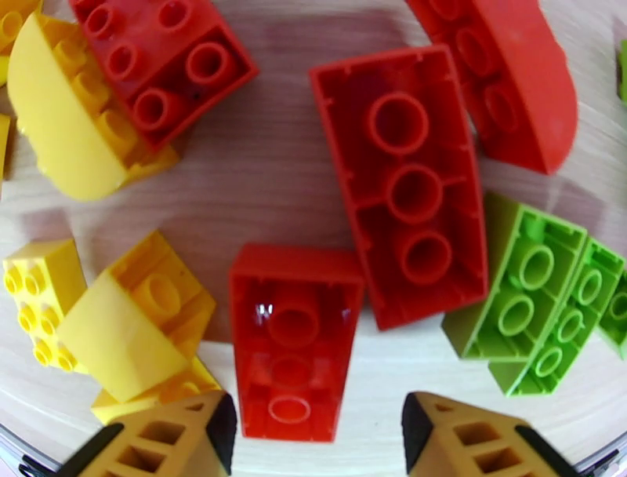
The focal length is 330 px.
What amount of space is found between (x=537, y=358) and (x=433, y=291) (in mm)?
59

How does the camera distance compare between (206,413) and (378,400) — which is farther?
(378,400)

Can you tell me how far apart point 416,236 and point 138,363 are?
79 millimetres

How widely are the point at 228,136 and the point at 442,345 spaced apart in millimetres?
101

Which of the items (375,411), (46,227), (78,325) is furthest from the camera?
(375,411)

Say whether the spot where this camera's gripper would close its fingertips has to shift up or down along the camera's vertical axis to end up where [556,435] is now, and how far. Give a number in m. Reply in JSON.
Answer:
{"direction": "down", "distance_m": 0.089}

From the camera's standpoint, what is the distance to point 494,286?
0.261 feet

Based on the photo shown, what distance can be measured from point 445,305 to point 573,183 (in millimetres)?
73

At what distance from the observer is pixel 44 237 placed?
9.3 cm

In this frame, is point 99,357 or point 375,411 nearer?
point 99,357

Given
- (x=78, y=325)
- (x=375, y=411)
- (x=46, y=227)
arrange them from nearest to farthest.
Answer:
(x=78, y=325) < (x=46, y=227) < (x=375, y=411)

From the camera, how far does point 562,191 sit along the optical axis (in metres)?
0.092

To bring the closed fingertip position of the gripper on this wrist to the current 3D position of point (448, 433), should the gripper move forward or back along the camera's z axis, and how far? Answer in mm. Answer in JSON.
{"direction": "back", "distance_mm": 26}

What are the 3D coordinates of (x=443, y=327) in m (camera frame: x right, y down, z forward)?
(0.044, 0.028, 0.105)

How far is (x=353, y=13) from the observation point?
0.240ft

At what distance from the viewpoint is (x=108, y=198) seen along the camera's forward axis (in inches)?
3.54

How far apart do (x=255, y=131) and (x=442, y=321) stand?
0.282ft

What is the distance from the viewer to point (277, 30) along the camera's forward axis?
0.245 feet

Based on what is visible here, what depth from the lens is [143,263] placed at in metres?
0.080

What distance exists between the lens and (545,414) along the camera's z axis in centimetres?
13.9

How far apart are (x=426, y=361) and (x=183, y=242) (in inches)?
3.77

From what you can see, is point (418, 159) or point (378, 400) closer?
point (418, 159)

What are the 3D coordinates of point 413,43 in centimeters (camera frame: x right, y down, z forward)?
(2.7, -5.7, 7.6)

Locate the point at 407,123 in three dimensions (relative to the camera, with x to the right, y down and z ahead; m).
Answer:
(0.021, -0.028, 0.070)

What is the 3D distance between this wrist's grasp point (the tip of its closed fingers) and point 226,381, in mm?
45

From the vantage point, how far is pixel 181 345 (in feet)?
0.252

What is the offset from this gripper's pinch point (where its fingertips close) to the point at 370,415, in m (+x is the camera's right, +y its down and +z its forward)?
(0.020, 0.023, 0.034)
